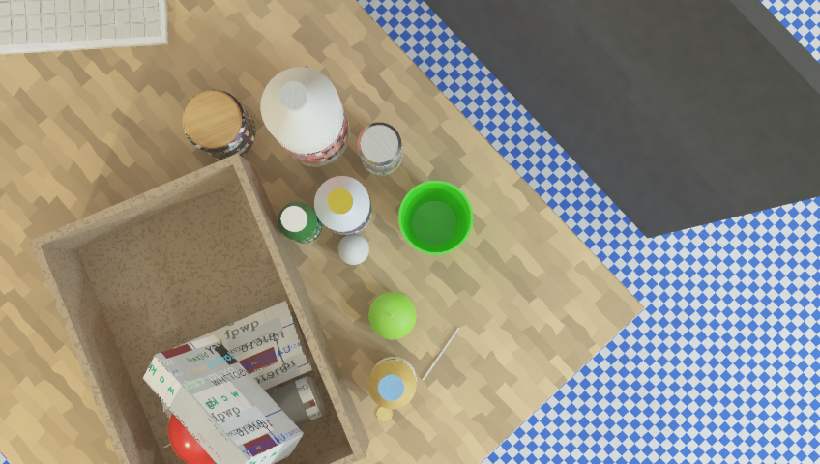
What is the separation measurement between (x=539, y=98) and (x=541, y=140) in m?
0.198

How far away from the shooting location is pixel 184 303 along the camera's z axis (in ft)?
5.387

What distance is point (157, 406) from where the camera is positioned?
64.39 inches

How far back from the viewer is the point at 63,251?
1.569 meters

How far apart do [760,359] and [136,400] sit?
50.90 inches

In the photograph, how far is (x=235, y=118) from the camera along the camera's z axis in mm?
1526

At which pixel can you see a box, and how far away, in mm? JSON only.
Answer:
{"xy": [221, 404], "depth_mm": 1463}

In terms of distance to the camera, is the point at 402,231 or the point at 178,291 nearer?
the point at 402,231

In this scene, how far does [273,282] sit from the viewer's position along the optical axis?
5.390 ft

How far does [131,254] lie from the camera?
164.5 centimetres

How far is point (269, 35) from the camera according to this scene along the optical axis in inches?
65.42

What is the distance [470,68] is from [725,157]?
0.940m

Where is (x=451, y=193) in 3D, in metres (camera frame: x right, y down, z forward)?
(0.050, -0.047, 1.575)

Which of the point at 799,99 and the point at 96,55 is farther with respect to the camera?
the point at 96,55

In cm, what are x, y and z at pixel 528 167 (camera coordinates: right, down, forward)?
(22.6, -12.3, 244.8)

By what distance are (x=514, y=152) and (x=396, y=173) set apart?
83.0 cm

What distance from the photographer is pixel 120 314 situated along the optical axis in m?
1.641

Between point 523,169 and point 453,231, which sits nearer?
point 453,231
